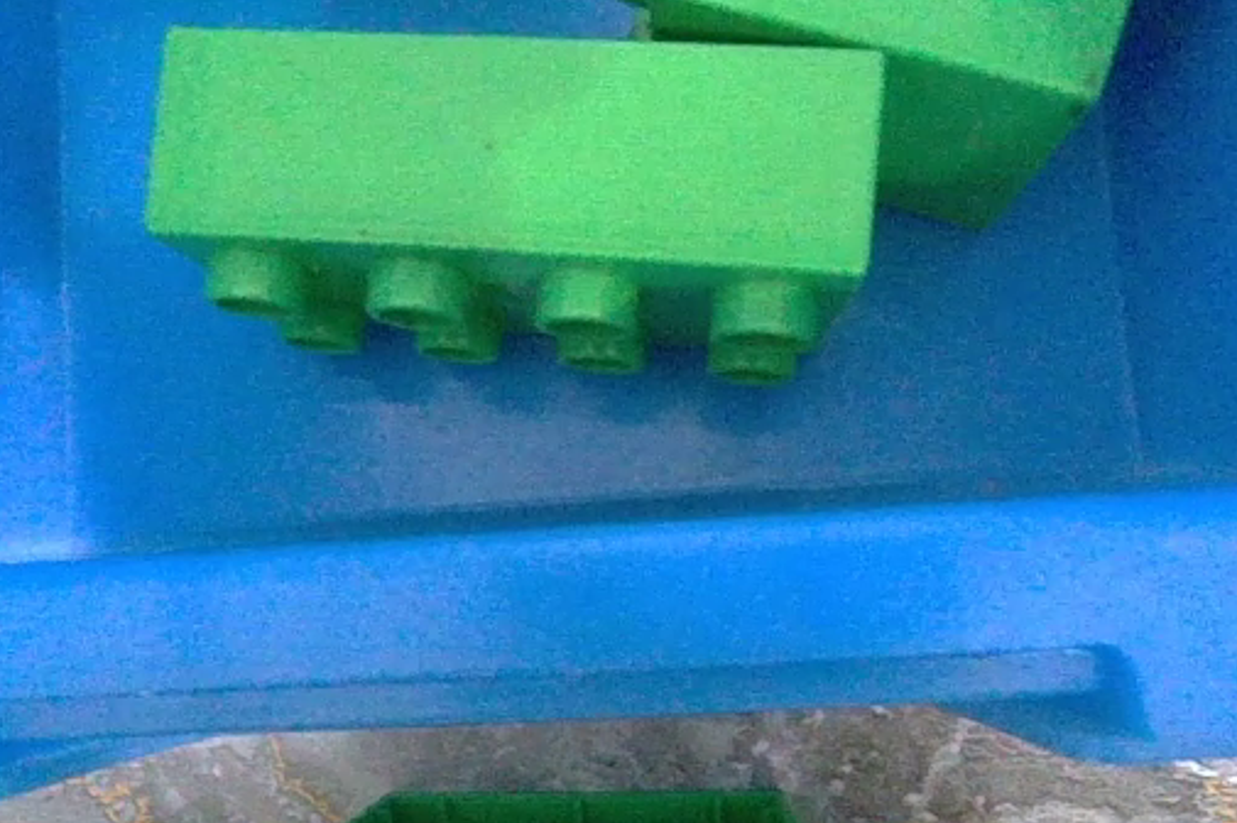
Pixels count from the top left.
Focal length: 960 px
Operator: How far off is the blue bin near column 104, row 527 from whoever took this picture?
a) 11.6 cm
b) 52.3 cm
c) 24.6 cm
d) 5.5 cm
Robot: a
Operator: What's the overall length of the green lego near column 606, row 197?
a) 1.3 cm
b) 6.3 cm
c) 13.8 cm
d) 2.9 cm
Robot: b
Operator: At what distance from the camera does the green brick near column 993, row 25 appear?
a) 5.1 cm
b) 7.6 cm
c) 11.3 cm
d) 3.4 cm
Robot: b
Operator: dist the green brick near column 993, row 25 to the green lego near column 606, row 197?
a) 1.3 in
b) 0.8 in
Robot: a
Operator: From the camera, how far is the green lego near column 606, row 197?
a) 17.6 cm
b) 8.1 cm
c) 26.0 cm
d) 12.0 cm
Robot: b
